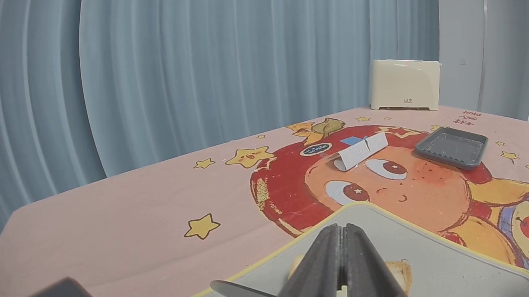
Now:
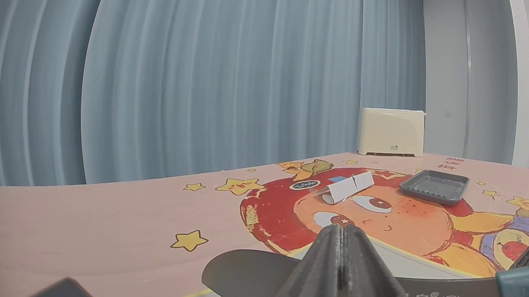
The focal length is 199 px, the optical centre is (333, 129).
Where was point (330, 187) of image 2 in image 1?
[342, 152]
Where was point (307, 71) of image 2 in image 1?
[312, 23]
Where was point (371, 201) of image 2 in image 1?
[385, 165]
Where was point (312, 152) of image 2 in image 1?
[324, 107]
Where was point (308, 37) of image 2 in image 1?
out of view
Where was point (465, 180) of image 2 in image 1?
[484, 140]
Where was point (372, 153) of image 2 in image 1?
[385, 107]
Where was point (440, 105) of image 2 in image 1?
[454, 52]
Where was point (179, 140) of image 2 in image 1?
[188, 112]
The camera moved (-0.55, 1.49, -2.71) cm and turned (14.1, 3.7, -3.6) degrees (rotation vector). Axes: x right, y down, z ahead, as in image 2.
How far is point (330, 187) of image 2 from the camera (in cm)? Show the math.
Match in image 1: (342, 152)
Lens distortion: small
Corrected for the turn = (342, 152) rotated by (-14.1, -3.7, 3.6) degrees = (326, 204)
Parallax in y = 204 - 187 = 17 px
Pixels from centre = 204 - 129 = 75 px
Depth = (focal length * move down - pixels from centre * move ahead) / parallax = (199 * 1.49 - 75 * (-2.71)) / 17 = (296.51 - (-203.25)) / 17 = 499.76 / 17 = 29.4 cm
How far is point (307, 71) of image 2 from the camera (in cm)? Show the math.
Match in image 1: (312, 23)
Lens distortion: too large to triangulate
Estimated depth ≈ 115.4 cm
